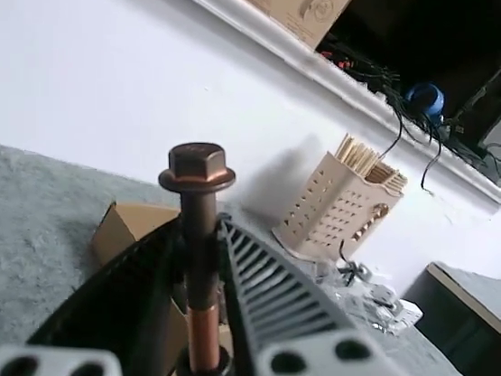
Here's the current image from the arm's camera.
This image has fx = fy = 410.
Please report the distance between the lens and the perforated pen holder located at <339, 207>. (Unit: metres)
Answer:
That's 0.61 m.
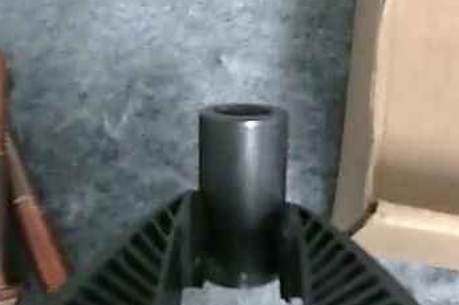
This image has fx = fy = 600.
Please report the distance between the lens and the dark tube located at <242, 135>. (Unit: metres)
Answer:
That's 0.12 m.
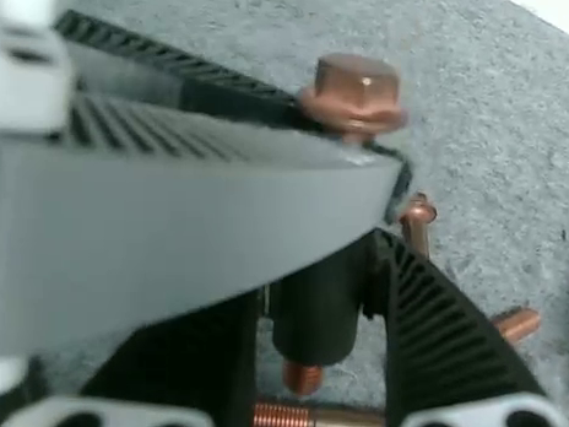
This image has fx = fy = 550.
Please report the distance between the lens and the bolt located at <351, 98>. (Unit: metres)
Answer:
That's 0.09 m.
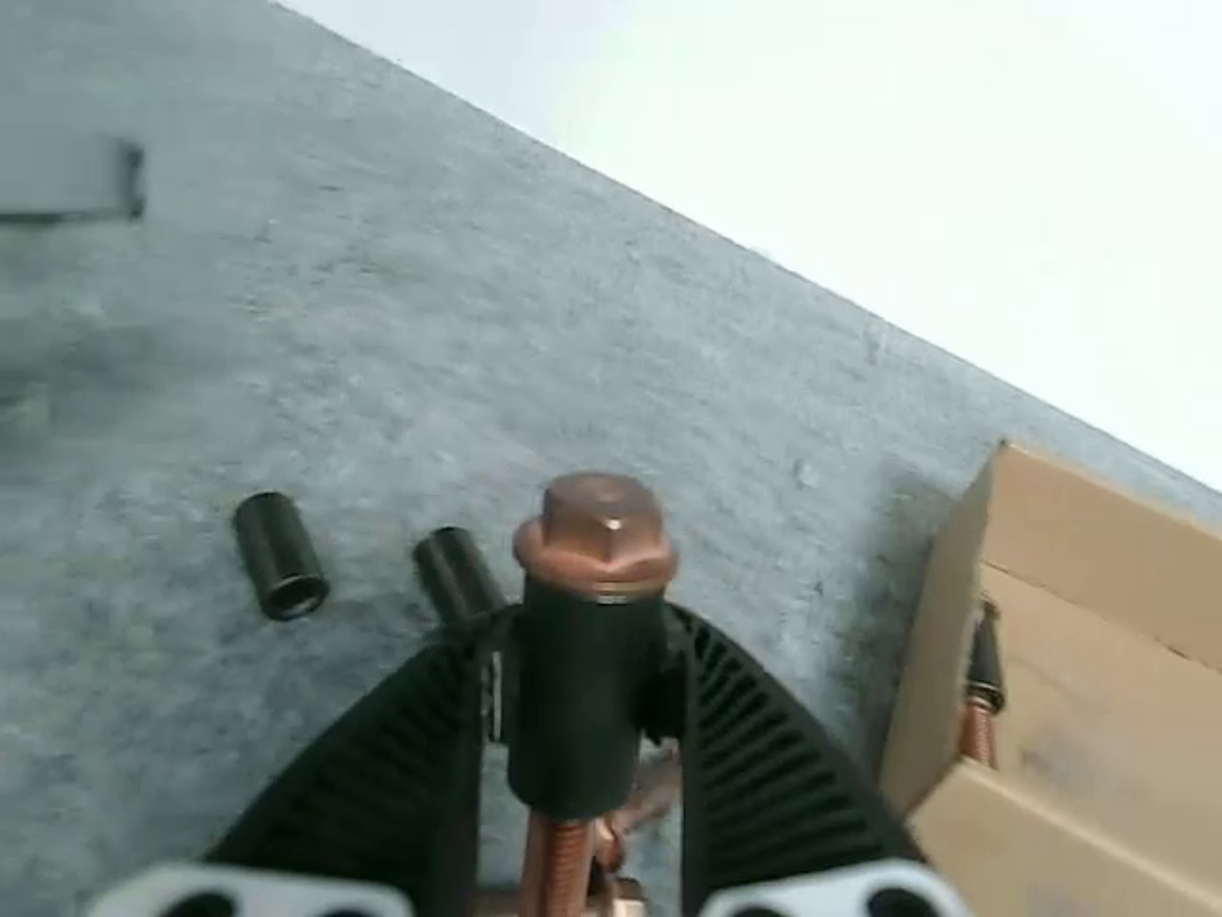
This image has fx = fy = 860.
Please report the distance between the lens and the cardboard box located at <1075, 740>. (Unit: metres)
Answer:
That's 0.27 m.
